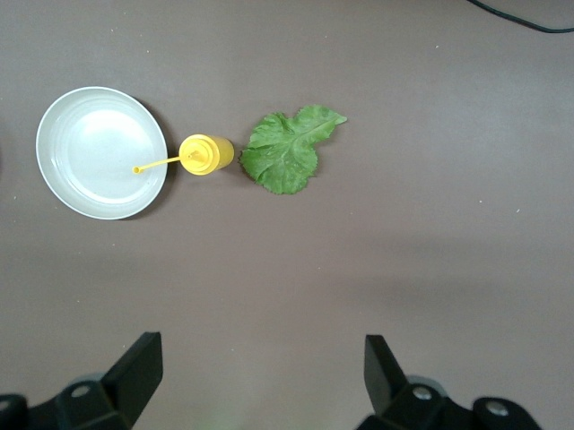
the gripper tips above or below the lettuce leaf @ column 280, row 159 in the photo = Below.
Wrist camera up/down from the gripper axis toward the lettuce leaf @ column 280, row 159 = Up.
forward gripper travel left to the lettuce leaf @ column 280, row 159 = 15.1in.
